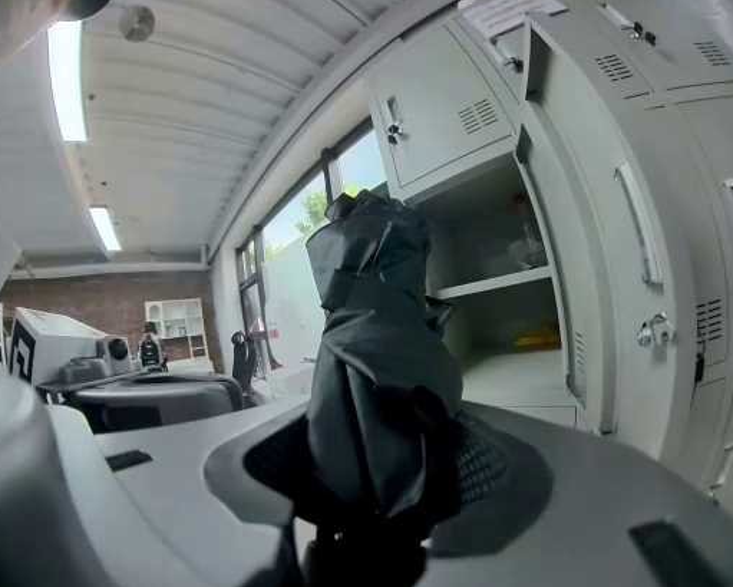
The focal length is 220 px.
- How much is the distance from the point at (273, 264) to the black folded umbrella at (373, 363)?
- 270 centimetres
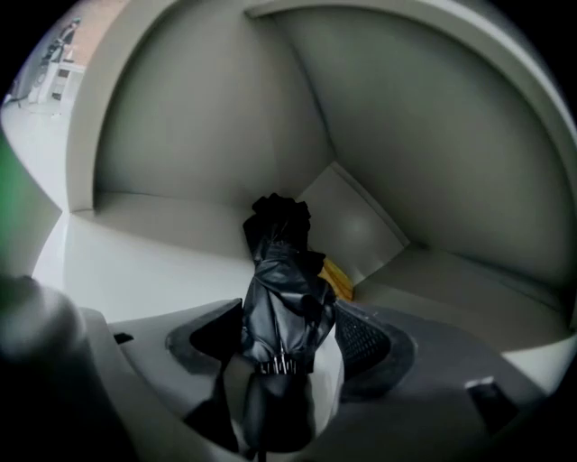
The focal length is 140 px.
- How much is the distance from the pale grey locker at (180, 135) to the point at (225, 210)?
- 12 centimetres
